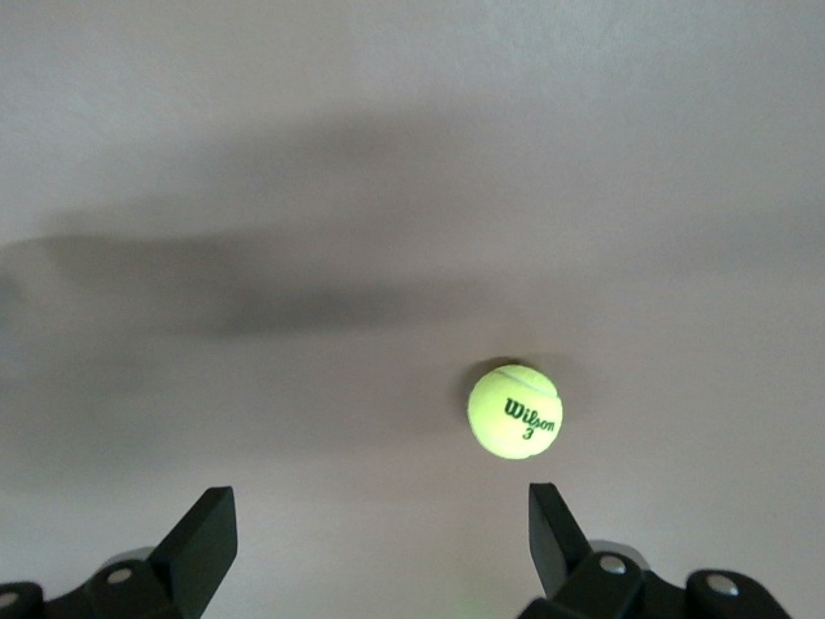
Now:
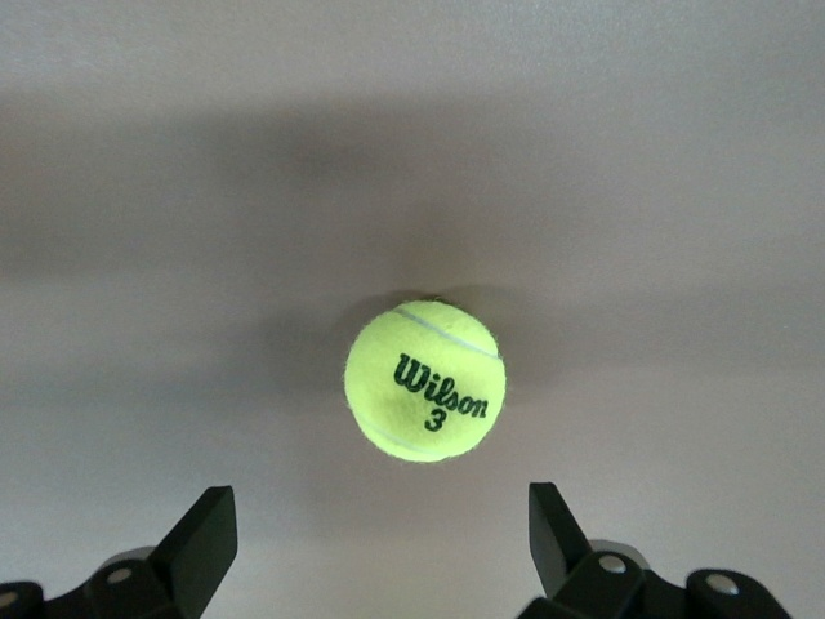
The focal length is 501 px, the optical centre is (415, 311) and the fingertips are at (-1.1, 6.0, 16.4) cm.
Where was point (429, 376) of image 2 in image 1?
[524, 410]
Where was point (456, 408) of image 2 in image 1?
[539, 426]
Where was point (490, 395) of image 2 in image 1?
[555, 418]
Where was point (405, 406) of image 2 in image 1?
[510, 427]
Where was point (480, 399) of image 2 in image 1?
[550, 421]
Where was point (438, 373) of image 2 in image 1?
[529, 408]
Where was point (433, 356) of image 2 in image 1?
[525, 398]
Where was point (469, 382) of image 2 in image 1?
[544, 412]
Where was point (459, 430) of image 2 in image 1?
[539, 439]
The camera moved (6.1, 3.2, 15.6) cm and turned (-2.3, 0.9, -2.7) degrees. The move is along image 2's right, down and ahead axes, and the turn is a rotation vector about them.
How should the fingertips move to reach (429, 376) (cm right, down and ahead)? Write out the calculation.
Match in image 1: (524, 410)
Lens distortion: small
Corrected for the turn = (524, 410) rotated by (2.3, -0.9, 2.7) degrees = (511, 394)
Parallax in x = 511 - 429 = 82 px
Pixels from centre = 511 - 415 = 96 px
Depth = (focal length * move right - pixels from centre * move ahead) / parallax = (501 * 6.1 - 96 * 15.6) / 82 = (3056.1 - 1497.6) / 82 = 1558.5 / 82 = 19.0 cm
Right of the camera = (x - centre x) * depth / focal length = (429 - 415) * 19.0 / 501 = 0.5 cm
Down from the camera = (y - centre y) * depth / focal length = (376 - 311) * 19.0 / 501 = 2.5 cm
From the fingertips = (right, down, depth) - fingertips = (0.5, 2.5, 19.0) - (-1.1, 6.0, 16.4) = (1.6, -3.5, 2.6) cm
Between the fingers? no
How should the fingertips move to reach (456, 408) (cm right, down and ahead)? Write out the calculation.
Match in image 1: (539, 426)
Lens distortion: small
Corrected for the turn = (539, 426) rotated by (2.3, -0.9, 2.7) degrees = (525, 410)
Parallax in x = 525 - 456 = 69 px
Pixels from centre = 525 - 415 = 110 px
Depth = (focal length * move right - pixels from centre * move ahead) / parallax = (501 * 6.1 - 110 * 15.6) / 69 = (3056.1 - 1716) / 69 = 1340.1 / 69 = 19.4 cm
Right of the camera = (x - centre x) * depth / focal length = (456 - 415) * 19.4 / 501 = 1.6 cm
Down from the camera = (y - centre y) * depth / focal length = (408 - 311) * 19.4 / 501 = 3.8 cm
From the fingertips = (right, down, depth) - fingertips = (1.6, 3.8, 19.4) - (-1.1, 6.0, 16.4) = (2.7, -2.2, 3.0) cm
Between the fingers? no
